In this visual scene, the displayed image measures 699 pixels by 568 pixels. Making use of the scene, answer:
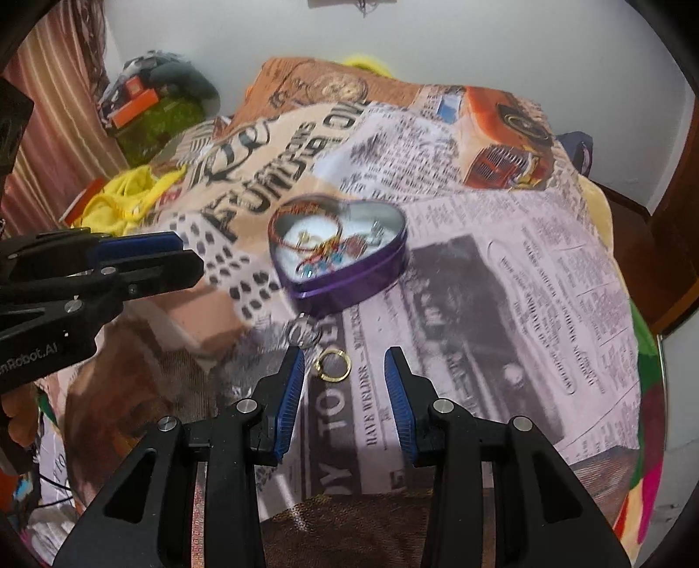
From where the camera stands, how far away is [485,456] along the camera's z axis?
0.201 ft

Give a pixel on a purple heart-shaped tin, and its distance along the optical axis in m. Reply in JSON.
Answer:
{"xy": [350, 284], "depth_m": 0.161}

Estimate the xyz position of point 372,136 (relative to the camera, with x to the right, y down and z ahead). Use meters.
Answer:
(0.035, -0.167, 0.262)

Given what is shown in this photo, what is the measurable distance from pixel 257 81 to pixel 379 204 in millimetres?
606

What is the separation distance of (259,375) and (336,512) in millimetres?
87

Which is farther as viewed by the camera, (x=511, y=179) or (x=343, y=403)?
(x=511, y=179)

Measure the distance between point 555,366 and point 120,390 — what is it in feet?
0.882

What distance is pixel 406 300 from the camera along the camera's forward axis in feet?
0.555

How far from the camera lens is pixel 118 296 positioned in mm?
77

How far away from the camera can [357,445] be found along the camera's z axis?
0.113m

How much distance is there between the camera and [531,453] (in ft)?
0.167

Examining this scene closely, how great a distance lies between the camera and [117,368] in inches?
4.94

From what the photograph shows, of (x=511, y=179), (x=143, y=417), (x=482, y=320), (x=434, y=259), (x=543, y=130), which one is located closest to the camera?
(x=143, y=417)

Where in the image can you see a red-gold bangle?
(306, 230)

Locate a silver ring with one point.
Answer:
(302, 333)

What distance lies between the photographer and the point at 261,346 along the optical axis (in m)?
0.158

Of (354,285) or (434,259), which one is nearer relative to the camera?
(354,285)

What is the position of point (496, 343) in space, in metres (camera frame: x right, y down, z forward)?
(0.093, 0.033, 0.139)

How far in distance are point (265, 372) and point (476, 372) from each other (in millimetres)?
120

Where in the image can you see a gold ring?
(333, 365)

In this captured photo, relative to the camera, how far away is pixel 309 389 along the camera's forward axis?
13.8cm
